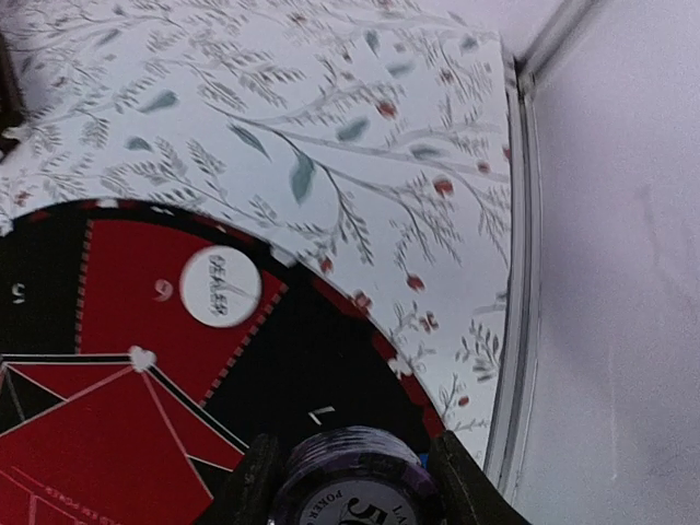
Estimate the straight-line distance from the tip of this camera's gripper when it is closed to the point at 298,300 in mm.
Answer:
128

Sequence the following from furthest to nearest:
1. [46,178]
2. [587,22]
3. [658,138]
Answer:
[587,22] > [46,178] > [658,138]

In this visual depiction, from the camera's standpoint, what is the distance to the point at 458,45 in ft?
0.998

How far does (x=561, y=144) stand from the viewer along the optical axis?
0.302 meters

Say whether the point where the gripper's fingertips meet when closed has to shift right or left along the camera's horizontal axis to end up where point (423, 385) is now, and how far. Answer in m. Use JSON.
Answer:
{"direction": "right", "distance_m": 0.042}

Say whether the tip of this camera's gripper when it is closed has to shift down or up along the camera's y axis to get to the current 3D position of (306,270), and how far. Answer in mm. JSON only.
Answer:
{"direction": "up", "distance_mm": 46}

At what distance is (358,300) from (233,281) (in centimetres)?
7.4

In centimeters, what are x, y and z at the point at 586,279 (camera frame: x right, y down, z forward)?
(17.6, 1.4, 24.1)

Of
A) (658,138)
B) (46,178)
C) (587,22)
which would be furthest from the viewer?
(587,22)

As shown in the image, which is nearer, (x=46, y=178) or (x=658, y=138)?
(x=658, y=138)

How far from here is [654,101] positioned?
0.184m

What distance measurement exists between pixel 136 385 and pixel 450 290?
202 millimetres

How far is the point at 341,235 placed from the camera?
9.12 inches

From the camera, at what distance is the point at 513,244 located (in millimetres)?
254

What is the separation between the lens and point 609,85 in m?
0.234

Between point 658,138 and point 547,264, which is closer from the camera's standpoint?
point 658,138

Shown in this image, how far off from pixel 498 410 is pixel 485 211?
0.139m

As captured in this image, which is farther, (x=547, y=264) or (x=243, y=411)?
(x=547, y=264)

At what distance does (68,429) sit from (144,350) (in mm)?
78

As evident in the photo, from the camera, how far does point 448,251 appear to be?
0.240 meters

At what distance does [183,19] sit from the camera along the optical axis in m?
0.266

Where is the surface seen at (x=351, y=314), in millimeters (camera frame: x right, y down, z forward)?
(0, 32, 216)

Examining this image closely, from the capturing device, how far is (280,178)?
0.236 m

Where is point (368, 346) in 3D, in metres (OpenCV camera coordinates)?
(0.010, 0.050, 0.212)

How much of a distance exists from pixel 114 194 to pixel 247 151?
0.098 metres

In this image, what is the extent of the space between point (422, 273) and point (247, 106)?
0.560ft

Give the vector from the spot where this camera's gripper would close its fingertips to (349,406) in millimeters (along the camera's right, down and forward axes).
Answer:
(-3, 31, 108)
